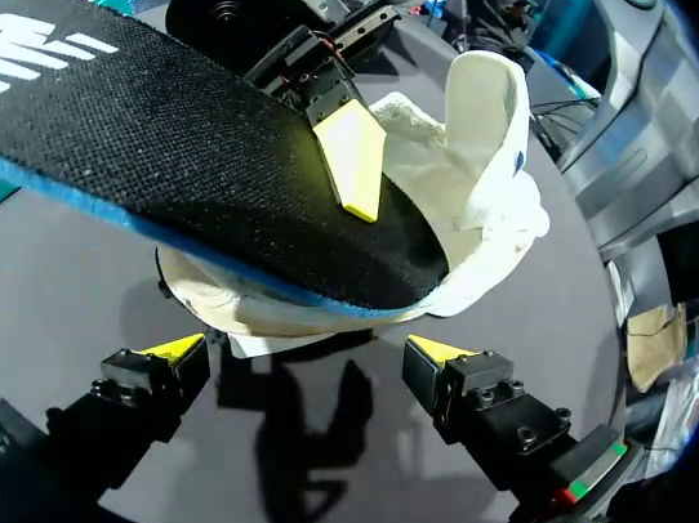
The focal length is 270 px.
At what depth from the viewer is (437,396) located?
77mm

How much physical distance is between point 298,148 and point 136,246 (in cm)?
18.6

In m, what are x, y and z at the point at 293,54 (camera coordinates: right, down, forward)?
(-0.025, -0.101, 0.103)

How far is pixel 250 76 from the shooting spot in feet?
0.380

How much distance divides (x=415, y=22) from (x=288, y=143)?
62.1 centimetres

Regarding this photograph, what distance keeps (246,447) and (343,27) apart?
26.1 centimetres

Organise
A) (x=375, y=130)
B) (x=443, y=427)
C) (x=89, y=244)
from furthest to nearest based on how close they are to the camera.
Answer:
1. (x=89, y=244)
2. (x=375, y=130)
3. (x=443, y=427)

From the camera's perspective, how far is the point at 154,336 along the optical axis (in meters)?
0.155

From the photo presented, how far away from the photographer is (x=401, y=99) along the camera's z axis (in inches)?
4.04

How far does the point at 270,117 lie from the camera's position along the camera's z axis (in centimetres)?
7.0

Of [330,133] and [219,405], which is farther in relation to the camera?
[219,405]

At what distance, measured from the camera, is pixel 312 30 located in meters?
0.107

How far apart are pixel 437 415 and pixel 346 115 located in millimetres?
107

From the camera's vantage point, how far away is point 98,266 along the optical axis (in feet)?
0.520

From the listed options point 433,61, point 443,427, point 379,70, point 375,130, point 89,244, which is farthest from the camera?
point 433,61

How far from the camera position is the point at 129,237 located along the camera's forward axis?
17.3cm

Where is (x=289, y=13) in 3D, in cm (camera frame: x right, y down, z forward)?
(-2.7, -12.8, 9.5)

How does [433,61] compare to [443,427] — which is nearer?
[443,427]

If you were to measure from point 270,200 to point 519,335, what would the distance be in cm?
24.0

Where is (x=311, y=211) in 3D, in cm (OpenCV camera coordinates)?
(-1.0, -1.3, 7.1)

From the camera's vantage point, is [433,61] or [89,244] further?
[433,61]

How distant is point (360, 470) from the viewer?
0.499 ft

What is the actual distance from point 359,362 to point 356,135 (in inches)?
5.74
